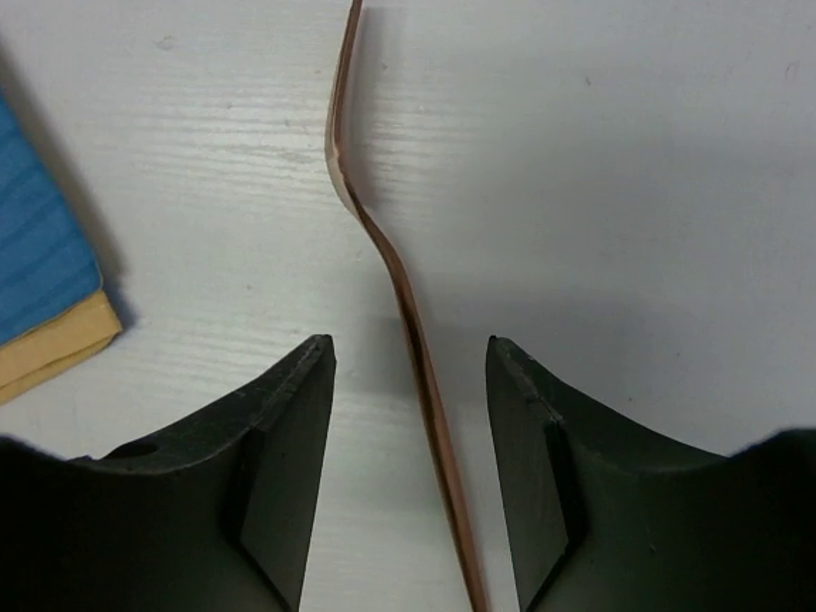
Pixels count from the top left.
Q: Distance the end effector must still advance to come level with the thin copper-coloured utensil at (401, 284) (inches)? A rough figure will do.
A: The thin copper-coloured utensil at (401, 284): 1 inch.
